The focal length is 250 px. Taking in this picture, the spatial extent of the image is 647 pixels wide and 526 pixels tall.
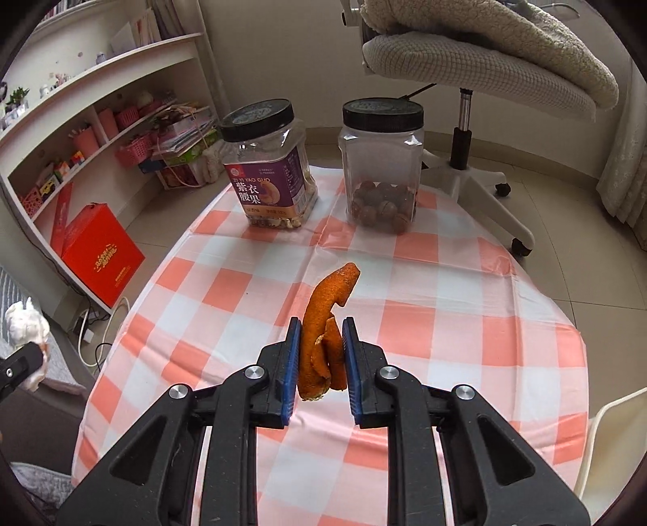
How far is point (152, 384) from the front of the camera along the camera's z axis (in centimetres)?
22.1

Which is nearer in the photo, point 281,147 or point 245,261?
point 281,147

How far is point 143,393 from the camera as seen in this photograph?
0.21 meters

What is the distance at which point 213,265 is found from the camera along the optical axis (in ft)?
1.08

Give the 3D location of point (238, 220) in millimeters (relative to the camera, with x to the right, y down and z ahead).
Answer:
(-138, -71, 384)

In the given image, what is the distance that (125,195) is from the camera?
0.97m

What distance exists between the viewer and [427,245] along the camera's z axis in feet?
0.97

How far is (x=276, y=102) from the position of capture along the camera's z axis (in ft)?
0.86

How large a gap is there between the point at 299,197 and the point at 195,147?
93.0 cm

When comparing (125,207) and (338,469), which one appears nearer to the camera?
(338,469)

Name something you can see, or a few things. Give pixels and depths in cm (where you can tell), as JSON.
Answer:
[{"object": "table", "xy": [445, 291], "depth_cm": 25.1}, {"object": "office chair", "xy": [477, 81], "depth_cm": 21.5}, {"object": "purple-labelled nut jar", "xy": [271, 169], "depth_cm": 27.0}, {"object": "tissue", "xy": [24, 327]}, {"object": "curled orange peel", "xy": [323, 319], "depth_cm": 11.0}]

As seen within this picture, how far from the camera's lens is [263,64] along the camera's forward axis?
0.85 metres

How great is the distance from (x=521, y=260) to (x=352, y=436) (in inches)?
26.54

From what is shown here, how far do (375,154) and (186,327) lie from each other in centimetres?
30.0

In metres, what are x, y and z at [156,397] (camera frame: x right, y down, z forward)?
(-0.194, 0.154, 0.210)

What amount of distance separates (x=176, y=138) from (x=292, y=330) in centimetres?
110.9

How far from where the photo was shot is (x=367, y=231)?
323 millimetres

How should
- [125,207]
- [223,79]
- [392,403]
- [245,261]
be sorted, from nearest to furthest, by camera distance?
[392,403]
[245,261]
[223,79]
[125,207]
